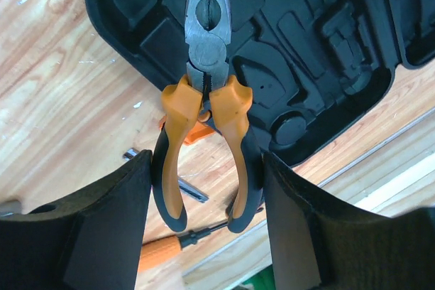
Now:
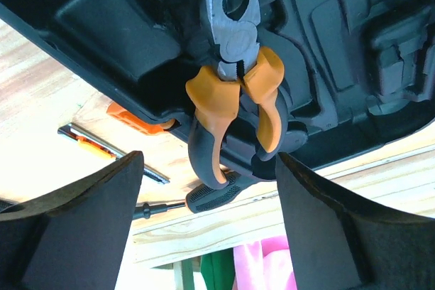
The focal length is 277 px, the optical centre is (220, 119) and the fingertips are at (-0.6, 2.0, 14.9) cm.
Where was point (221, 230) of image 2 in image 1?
[262, 246]
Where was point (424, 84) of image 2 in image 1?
[370, 55]
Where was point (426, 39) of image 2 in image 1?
[355, 22]
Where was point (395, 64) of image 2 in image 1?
[342, 42]
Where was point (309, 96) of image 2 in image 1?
[296, 86]
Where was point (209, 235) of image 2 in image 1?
[253, 254]
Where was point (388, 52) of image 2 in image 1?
[334, 36]
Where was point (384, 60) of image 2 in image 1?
[334, 42]
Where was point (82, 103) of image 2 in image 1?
[139, 128]
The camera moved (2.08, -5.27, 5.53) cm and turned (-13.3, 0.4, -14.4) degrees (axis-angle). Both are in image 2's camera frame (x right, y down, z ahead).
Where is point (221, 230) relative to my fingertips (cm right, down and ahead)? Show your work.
Same point in image 1: (262, 246)
Lens distortion: small
Without the rotation = (262, 246) rotated by (13.3, -0.4, 14.4) degrees = (234, 181)
Disparity in y = 181 - 230 = -49 px
Pixels from centre = 181 - 119 = 62 px
Depth = (focal length * move down - pixels from centre * move ahead) / disparity = (277 * (-5.27) - 62 * 5.53) / (-49) = (-1459.79 - 342.86) / (-49) = -1802.65 / (-49) = 36.8 cm
Right of the camera = (x - centre x) * depth / focal length = (221 - 220) * 36.8 / 277 = 0.1 cm
Down from the camera = (y - centre y) * depth / focal length = (230 - 119) * 36.8 / 277 = 14.7 cm
Offset = (right, down, depth) - fingertips = (0.1, 14.7, 36.8) - (-0.6, 2.0, 14.9) = (0.7, 12.7, 21.9) cm
Between the fingers? no
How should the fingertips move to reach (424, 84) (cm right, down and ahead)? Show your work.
Same point in image 1: (370, 55)
Lens distortion: small
Without the rotation = (370, 55) rotated by (13.3, -0.4, 14.4) degrees = (398, 27)
Disparity in y = 27 - 84 = -57 px
Pixels from centre = 27 - 119 = -92 px
Depth = (focal length * move down - pixels from centre * move ahead) / disparity = (277 * (-5.27) - (-92) * 5.53) / (-57) = (-1459.79 - (-508.76)) / (-57) = -951.03 / (-57) = 16.7 cm
Right of the camera ~ 12.5 cm
Down from the camera ~ -2.1 cm
Offset = (right, down, depth) - fingertips = (12.5, -2.1, 16.7) - (-0.6, 2.0, 14.9) = (13.1, -4.1, 1.8) cm
Between the fingers? no
